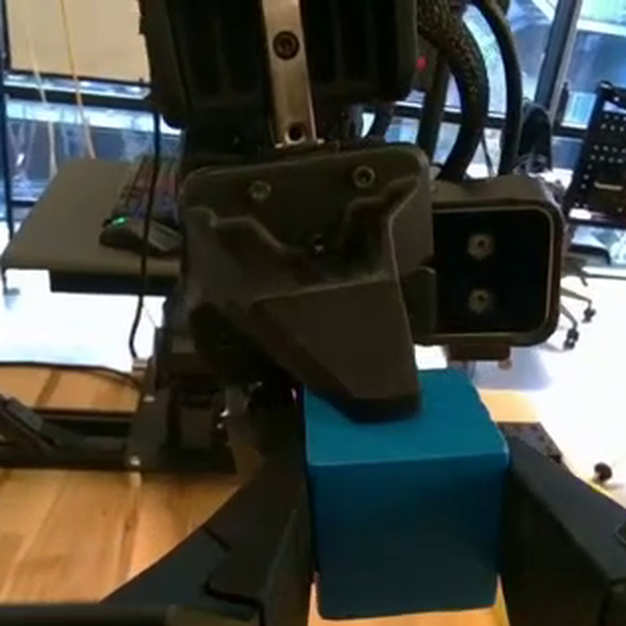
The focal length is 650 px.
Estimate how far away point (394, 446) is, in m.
0.095
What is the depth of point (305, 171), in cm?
14.7
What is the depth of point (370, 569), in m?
0.097
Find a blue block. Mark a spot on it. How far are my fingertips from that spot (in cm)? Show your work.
Where the fingertips would meet: pixel (396, 468), depth ≈ 10.9 cm
Blue block: pixel (404, 475), depth ≈ 9.2 cm
Forward = object depth − fingertip depth = 9.2 − 10.9 = -1.7 cm
Right of the fingertips ≈ 0.0 cm
Down from the fingertips ≈ -0.2 cm
Straight-line distance = √(forward² + right² + down²) = √((-1.7)² + 0.0² + (-0.2)²) = 1.7 cm
